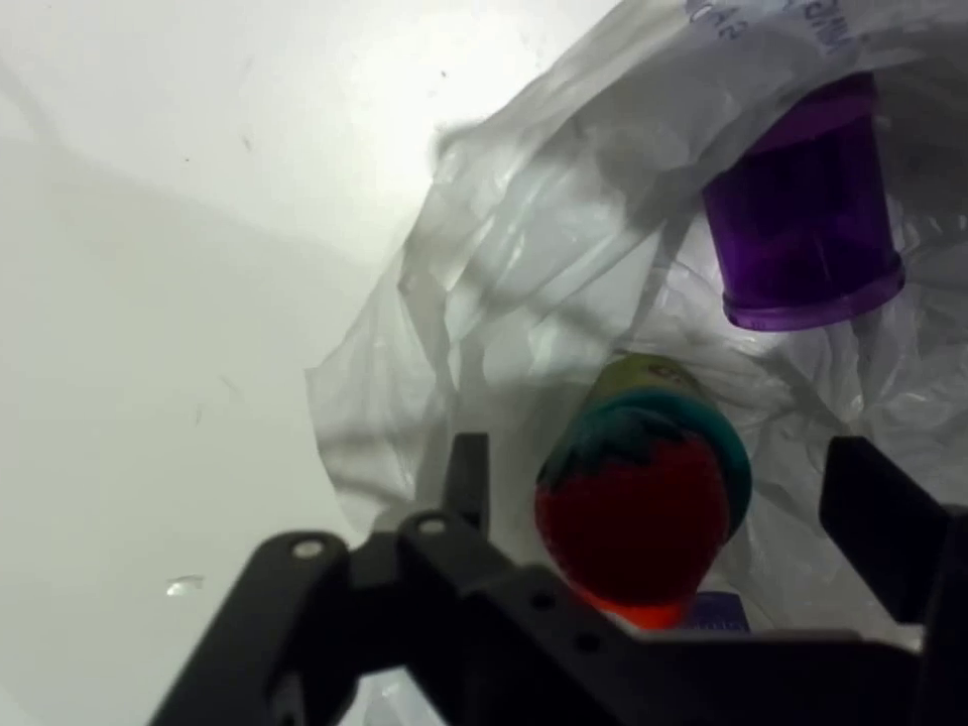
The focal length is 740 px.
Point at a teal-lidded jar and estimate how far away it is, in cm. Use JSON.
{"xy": [681, 403], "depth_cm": 18.0}
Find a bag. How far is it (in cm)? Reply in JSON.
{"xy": [540, 251], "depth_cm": 16.7}
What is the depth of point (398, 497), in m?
0.169
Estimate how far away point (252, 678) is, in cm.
8.6
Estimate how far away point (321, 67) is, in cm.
22.0
